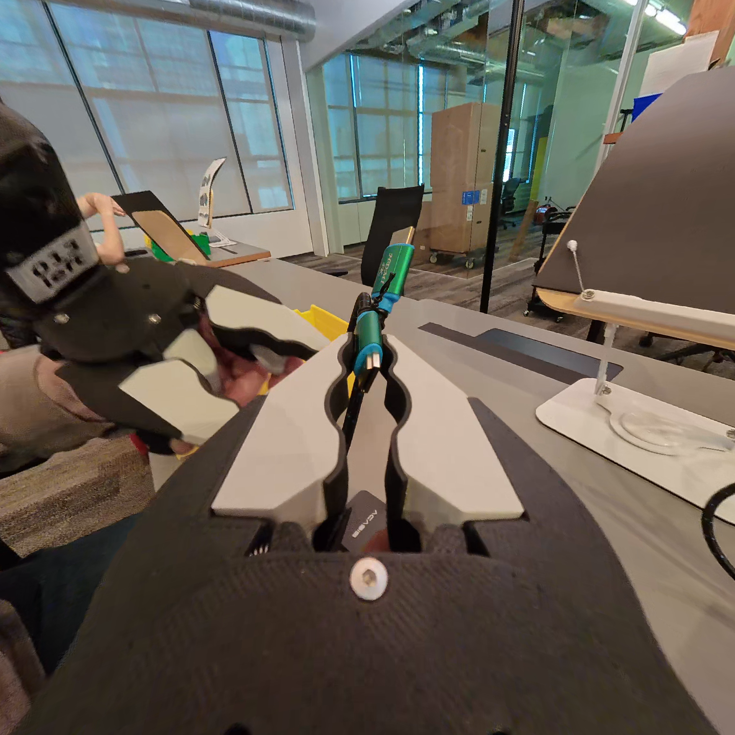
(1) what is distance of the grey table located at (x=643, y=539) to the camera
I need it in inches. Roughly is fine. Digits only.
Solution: 11
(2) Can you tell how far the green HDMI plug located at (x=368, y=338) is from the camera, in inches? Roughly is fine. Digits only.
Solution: 5
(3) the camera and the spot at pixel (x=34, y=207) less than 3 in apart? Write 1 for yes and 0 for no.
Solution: 0
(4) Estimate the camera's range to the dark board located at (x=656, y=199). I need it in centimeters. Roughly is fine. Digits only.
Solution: 35
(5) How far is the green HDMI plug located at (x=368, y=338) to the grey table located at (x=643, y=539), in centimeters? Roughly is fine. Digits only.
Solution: 35
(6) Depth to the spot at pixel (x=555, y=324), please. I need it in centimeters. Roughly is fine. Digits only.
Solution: 231
